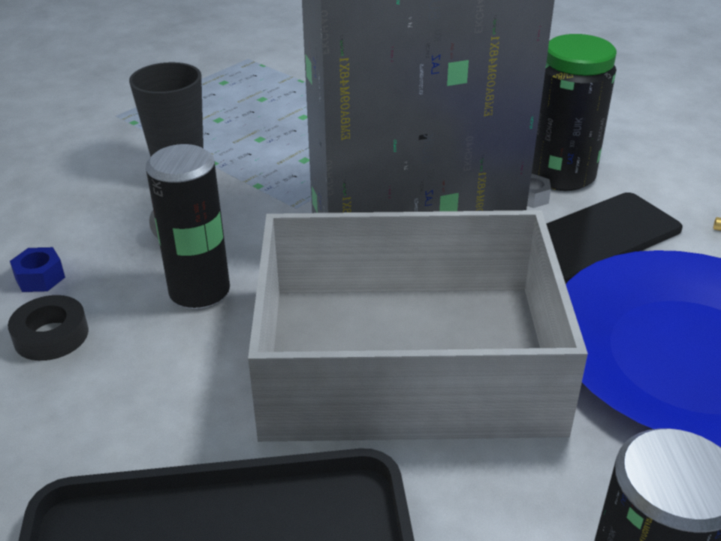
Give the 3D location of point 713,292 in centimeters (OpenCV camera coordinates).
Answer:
(30.0, 1.9, 73.8)

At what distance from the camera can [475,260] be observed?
731 mm

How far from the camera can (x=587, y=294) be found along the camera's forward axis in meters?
0.726

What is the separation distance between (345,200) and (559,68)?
0.245 metres

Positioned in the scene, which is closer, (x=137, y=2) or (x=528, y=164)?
(x=528, y=164)

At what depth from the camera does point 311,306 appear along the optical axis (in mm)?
735

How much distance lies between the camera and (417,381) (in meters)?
0.587

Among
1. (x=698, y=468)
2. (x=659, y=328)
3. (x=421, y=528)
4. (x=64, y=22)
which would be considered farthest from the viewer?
(x=64, y=22)

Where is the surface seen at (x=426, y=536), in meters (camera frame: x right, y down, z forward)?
(0.042, 0.171, 0.559)

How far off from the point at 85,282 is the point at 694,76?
0.778m

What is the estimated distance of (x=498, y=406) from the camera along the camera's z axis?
1.979 ft

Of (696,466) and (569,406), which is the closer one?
(696,466)

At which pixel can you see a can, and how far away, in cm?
(189, 225), 68.1 cm

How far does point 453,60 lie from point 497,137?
90mm

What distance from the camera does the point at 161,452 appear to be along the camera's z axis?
2.017ft

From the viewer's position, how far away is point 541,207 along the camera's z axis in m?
0.859

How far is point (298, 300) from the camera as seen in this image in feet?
2.436

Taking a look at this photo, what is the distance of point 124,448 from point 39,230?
305 mm
